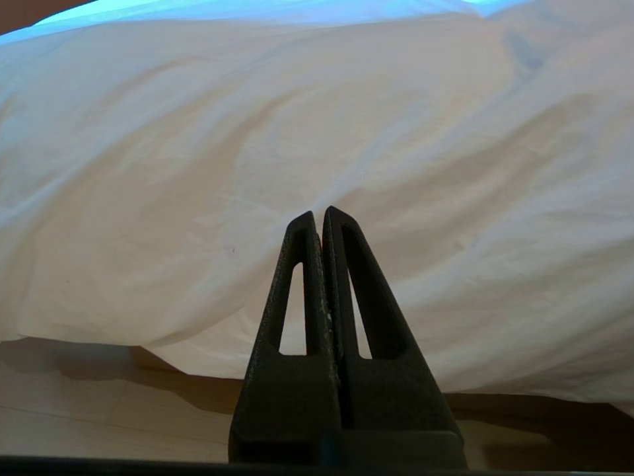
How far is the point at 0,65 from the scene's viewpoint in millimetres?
531

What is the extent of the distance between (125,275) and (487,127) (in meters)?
0.417

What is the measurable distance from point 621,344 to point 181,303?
17.57 inches

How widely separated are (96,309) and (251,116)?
11.64 inches

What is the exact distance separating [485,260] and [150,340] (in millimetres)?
391

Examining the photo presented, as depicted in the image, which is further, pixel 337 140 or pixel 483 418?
pixel 483 418

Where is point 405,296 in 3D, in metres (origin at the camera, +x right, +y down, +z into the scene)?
(0.084, 0.057, 0.423)

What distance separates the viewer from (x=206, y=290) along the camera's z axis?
0.473 metres

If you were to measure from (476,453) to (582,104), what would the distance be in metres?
0.565

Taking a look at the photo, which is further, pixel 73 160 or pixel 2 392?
pixel 2 392

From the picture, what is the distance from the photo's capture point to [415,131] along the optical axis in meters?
0.436

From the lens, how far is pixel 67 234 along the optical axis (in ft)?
1.541

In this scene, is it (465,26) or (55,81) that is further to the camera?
(465,26)

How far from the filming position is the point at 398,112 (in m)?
0.447

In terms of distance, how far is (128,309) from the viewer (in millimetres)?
491

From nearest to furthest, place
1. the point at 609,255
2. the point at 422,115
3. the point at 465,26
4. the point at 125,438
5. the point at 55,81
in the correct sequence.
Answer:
the point at 609,255 < the point at 422,115 < the point at 55,81 < the point at 465,26 < the point at 125,438

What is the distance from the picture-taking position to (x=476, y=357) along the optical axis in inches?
17.10

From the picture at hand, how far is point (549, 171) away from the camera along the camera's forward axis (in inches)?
16.42

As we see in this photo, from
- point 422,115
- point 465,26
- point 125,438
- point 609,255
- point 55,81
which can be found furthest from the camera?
point 125,438

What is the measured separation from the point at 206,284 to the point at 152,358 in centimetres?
46.0

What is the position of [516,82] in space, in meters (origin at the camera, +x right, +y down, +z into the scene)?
(0.204, -0.160, 0.457)

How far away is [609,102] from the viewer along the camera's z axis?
1.394 feet

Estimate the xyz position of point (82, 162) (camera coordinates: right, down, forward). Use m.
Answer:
(-0.262, -0.085, 0.458)
